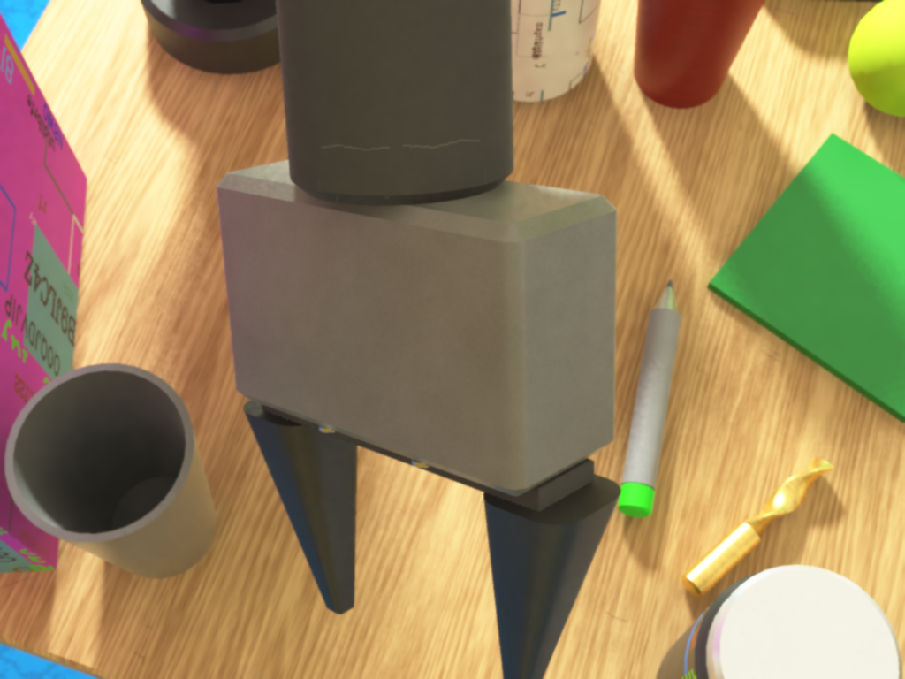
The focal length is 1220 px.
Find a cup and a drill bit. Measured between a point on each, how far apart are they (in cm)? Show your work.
Cup: at (113, 469), depth ≈ 51.8 cm
Drill bit: at (750, 531), depth ≈ 52.2 cm
Offset across the image ≈ 27.2 cm
Depth offset = 52.2 − 51.8 = 0.4 cm
Distance = √(offset across the image² + depth offset²) = √(27.2² + 0.4²) = 27.2 cm
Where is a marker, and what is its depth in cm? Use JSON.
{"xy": [650, 407], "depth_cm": 54.2}
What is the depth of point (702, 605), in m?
0.522
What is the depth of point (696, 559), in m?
0.530
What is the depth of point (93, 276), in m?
0.585
